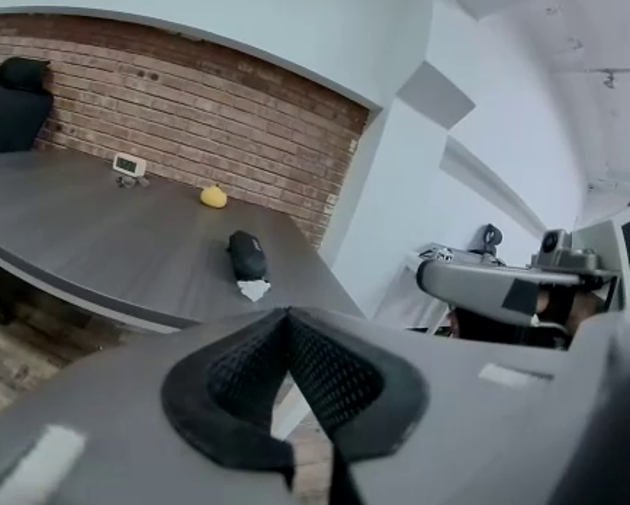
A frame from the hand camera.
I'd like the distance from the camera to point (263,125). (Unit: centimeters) Point (263,125) lies at roughly 86.8 centimetres from the camera.
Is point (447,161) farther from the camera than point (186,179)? yes
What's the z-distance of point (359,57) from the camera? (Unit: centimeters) From where the picture was taken, point (359,57) is about 74.9 centimetres away.
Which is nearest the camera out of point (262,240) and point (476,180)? Between point (262,240) and point (476,180), the one closer to the camera is point (262,240).
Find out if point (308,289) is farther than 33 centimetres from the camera yes
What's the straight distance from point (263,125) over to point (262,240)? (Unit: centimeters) The distance from point (263,125) to point (262,240) is 59.6 centimetres.
